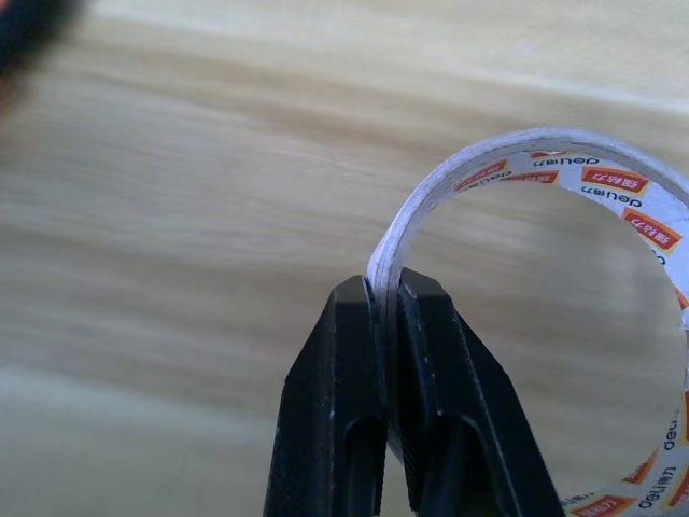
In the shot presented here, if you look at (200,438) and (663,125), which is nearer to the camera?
(200,438)

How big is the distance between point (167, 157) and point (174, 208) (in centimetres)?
1.9

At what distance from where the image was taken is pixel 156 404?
12.5 centimetres

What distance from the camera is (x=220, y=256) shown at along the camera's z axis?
137mm

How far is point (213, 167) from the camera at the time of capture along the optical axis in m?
0.15

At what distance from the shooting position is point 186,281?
13.5 centimetres

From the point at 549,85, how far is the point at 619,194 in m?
0.07

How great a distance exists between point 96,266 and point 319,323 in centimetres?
9.6

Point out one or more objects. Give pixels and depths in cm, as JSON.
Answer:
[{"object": "tape", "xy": [561, 163], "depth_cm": 10.8}]

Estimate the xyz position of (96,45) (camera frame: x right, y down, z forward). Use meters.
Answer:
(-0.091, -0.080, 0.158)

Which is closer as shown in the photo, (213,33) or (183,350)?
(183,350)

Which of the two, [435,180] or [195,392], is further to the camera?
[195,392]

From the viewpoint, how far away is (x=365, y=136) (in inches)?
5.87

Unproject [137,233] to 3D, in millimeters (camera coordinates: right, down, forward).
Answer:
(-66, -8, 139)

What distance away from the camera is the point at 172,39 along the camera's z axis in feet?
0.52

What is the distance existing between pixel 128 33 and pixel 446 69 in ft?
0.40

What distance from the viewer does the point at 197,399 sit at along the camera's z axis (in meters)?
0.12

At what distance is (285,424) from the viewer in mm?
62
